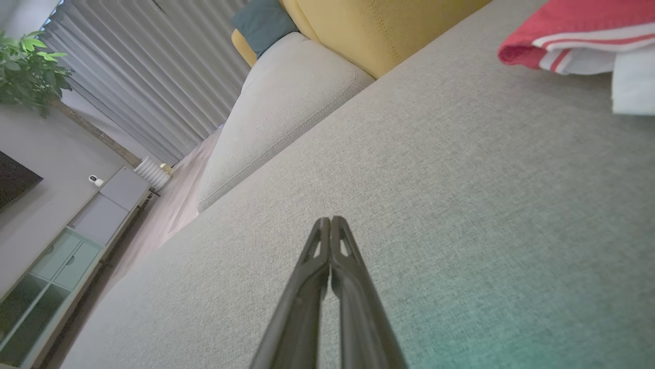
the garment seen at 573,25 or the low cabinet seen at 61,241 in front: garment
distance from the low cabinet seen at 61,241 to the garment seen at 573,25 (cm): 282.2
the spot at pixel 104,74 range from camera (cm): 298.1
